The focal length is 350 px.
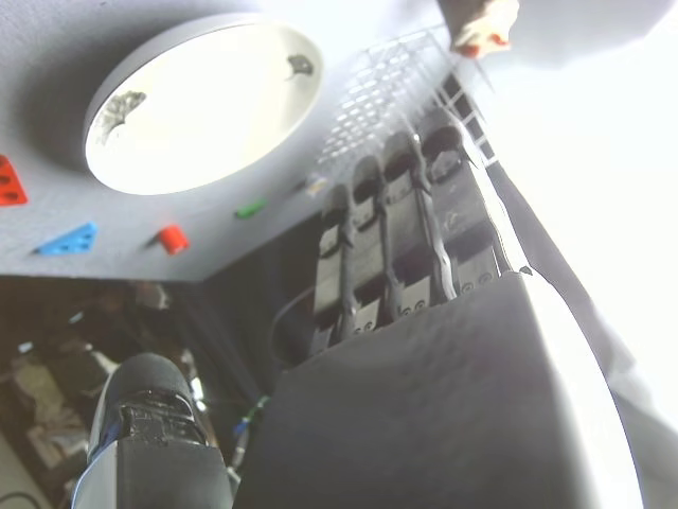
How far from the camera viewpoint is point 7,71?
16.6 centimetres

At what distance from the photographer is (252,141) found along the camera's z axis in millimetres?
357

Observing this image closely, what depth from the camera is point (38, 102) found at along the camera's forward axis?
0.629 feet

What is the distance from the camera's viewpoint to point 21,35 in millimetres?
155

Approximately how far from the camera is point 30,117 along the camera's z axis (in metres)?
0.197

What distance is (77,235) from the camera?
1.119 feet
